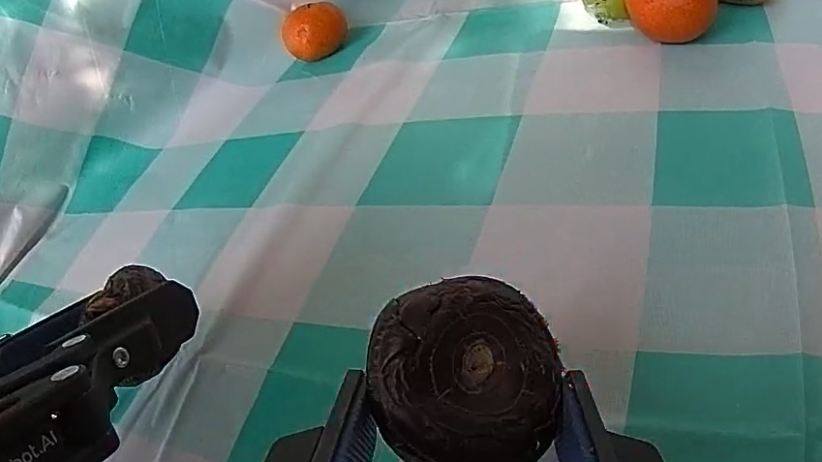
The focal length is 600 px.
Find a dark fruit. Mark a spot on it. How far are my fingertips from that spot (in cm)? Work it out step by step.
Where the fingertips would meet: pixel (468, 407), depth ≈ 12.9 cm
Dark fruit: pixel (462, 354), depth ≈ 11.2 cm
Forward = object depth - fingertip depth = 11.2 - 12.9 = -1.7 cm
Right of the fingertips ≈ -0.1 cm
Down from the fingertips ≈ -1.6 cm
Distance = √(forward² + right² + down²) = √((-1.7)² + (-0.1)² + (-1.6)²) = 2.3 cm
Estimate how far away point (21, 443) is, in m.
0.083
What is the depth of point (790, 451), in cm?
12.3
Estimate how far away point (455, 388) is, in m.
0.109
